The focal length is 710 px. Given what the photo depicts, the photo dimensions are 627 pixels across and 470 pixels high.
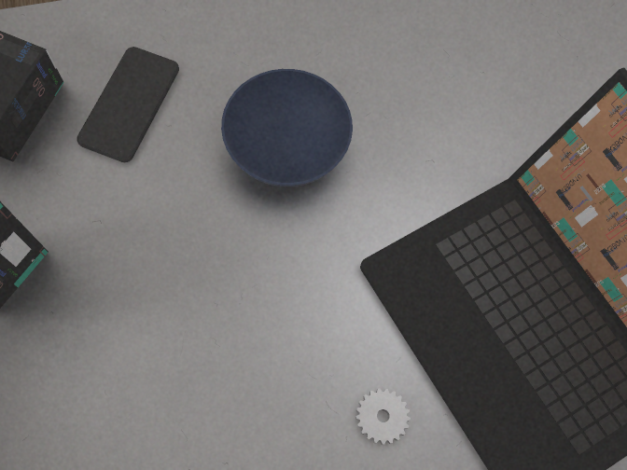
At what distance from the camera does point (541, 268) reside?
800 mm

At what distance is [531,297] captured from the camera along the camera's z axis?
0.787 meters

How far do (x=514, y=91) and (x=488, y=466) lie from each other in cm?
45.3

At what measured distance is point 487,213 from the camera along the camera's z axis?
32.31 inches

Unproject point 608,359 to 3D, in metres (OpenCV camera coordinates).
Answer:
(0.317, 0.134, 0.768)

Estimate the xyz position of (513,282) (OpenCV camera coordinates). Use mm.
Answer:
(222, 52, 792)

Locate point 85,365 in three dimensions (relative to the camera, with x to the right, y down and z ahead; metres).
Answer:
(-0.243, 0.139, 0.752)

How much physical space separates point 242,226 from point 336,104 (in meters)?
0.181

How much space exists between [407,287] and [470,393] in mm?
130

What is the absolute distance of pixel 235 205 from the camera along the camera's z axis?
822mm

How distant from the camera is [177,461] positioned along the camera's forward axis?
0.723m

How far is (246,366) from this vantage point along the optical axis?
0.759 meters

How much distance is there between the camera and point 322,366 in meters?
0.763

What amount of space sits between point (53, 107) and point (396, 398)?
529 mm

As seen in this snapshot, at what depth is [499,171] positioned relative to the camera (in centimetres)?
85.3

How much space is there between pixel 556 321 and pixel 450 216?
0.533 feet

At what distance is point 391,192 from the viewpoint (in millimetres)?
837
